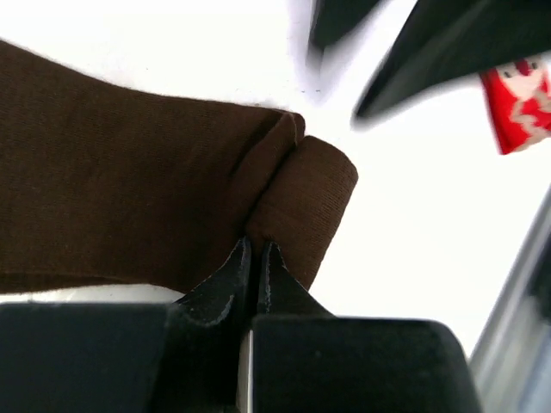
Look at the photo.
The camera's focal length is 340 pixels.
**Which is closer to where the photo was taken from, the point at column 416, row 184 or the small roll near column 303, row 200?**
small roll near column 303, row 200

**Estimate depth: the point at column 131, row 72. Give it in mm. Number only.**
141

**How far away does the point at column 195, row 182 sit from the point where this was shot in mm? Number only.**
149

